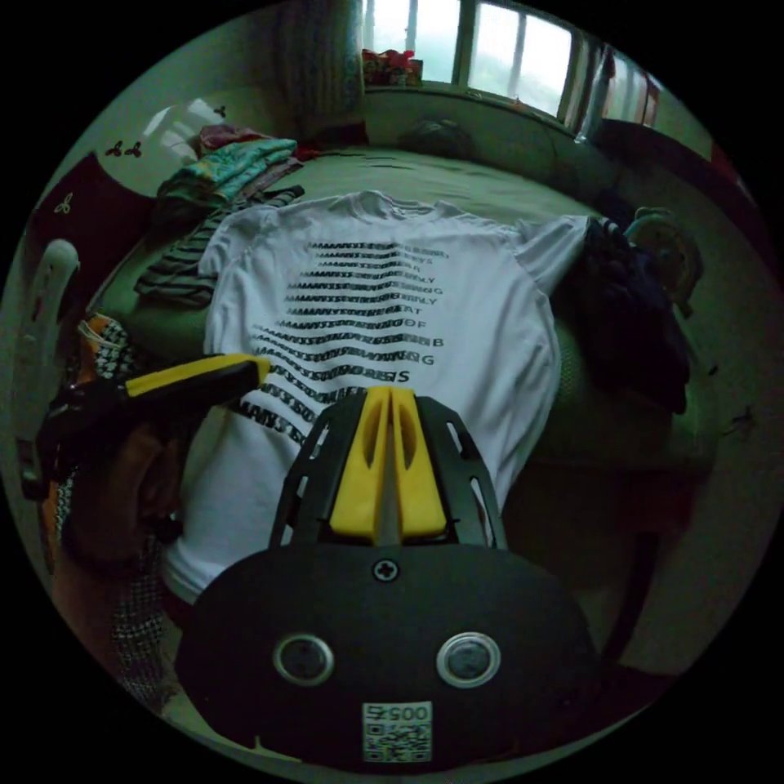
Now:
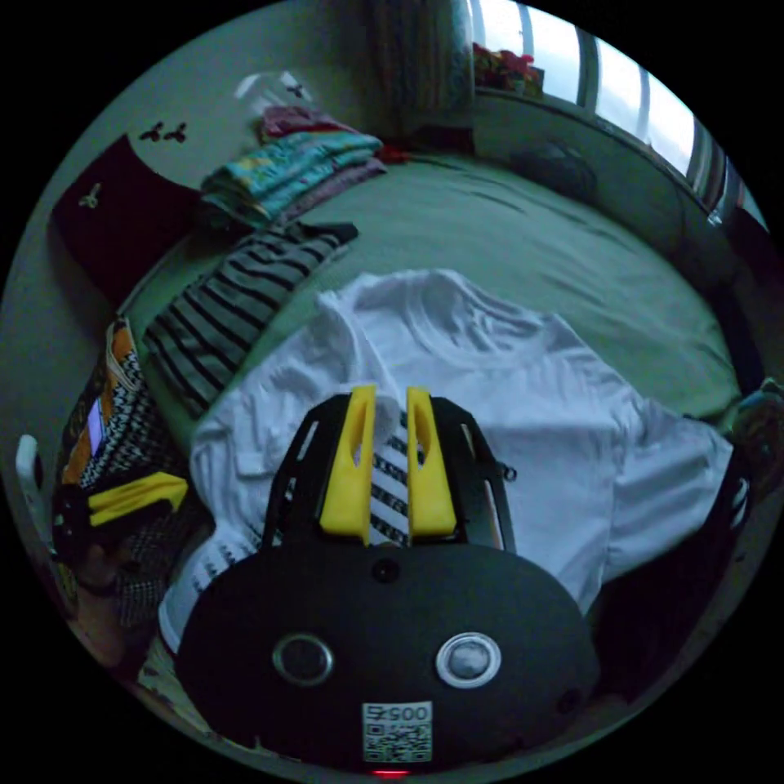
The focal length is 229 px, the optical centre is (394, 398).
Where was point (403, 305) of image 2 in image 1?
[349, 206]
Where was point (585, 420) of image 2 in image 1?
[476, 233]
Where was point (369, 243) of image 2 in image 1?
[313, 195]
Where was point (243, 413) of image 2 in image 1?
[252, 279]
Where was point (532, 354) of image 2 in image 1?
[433, 217]
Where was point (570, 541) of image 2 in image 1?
[501, 278]
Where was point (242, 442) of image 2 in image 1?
[254, 293]
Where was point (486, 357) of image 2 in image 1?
[406, 220]
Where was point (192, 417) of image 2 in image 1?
[198, 308]
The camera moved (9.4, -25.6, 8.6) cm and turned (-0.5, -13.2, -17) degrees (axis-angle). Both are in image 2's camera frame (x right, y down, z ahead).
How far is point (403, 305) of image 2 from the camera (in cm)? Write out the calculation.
In image 1: (349, 206)
Lens distortion: too large to triangulate
Depth ≈ 26.4 cm
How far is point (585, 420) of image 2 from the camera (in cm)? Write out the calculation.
In image 1: (476, 233)
Lens distortion: too large to triangulate
Depth ≈ 19.5 cm
